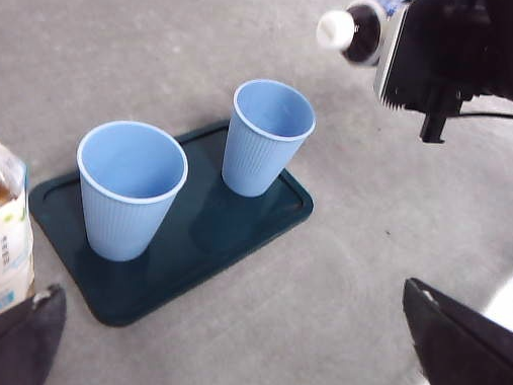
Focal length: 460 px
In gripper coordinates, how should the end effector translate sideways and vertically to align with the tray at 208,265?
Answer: Left by 1.1 inches; down by 6.1 inches.
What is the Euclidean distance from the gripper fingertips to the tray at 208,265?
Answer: Roughly 12.6 inches.
